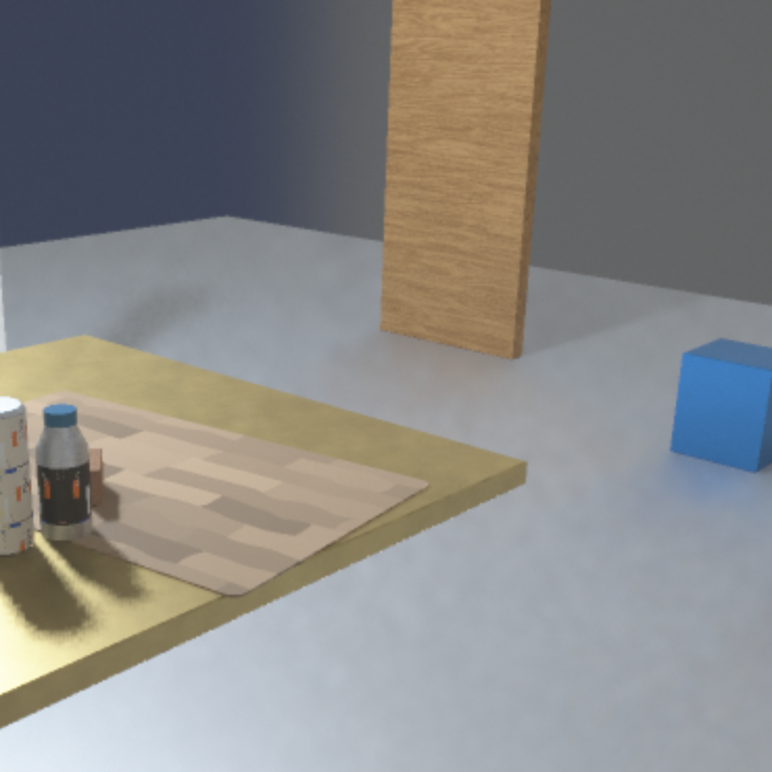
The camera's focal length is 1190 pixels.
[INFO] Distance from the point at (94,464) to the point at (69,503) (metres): 0.098
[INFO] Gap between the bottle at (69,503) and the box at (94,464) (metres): 0.034
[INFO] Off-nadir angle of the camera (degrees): 74
